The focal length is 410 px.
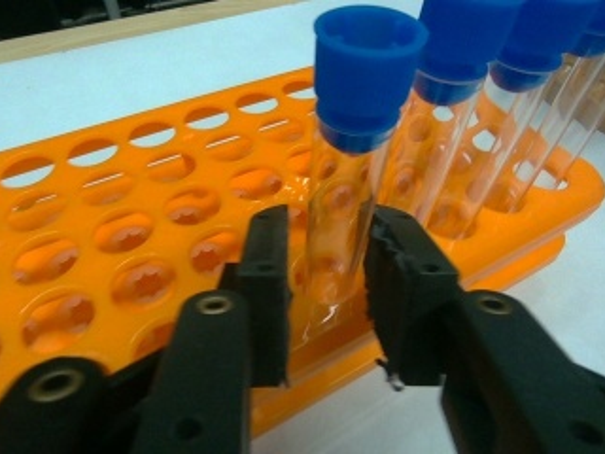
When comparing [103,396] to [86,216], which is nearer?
[103,396]

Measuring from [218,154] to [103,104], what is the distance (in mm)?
151

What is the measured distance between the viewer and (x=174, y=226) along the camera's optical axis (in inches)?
4.95

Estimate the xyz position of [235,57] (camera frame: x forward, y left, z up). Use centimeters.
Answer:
(30.4, 5.0, 12.6)

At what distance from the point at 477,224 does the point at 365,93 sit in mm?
88

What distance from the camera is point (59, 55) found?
0.991 ft

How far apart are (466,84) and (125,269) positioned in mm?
97

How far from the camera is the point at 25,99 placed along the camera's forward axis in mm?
262

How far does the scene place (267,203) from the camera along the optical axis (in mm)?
133

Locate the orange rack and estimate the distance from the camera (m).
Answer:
(80, 235), 0.123 m

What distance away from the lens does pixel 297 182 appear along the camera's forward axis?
140 mm

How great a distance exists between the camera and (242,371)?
0.057 m

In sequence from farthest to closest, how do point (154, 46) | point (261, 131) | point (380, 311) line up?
point (154, 46) > point (261, 131) > point (380, 311)

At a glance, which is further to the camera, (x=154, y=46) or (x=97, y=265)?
(x=154, y=46)

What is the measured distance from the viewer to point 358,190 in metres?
0.072

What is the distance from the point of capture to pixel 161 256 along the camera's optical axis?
118 mm

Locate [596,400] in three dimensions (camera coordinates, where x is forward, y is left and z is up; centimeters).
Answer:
(5.3, -3.7, -2.2)

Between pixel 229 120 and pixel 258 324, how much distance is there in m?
0.109
